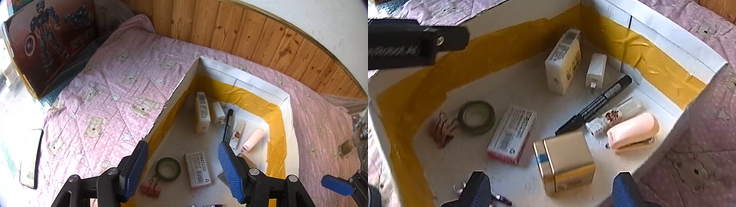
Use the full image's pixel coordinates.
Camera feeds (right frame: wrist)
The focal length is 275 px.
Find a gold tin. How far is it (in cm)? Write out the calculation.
Position in the image: (567, 165)
Opposite edges: (539, 170), (591, 155)
Apparent size = √((591 − 539)² + (170 − 155)²) = 54 px
Real size ≈ 5.2 cm
Depth = focal length × real size / apparent size = 275 × 5.2 / 54 = 26.5 cm
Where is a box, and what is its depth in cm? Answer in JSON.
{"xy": [662, 36], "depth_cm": 28.6}
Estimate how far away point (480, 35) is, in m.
0.300
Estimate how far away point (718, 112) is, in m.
0.339
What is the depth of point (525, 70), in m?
0.384
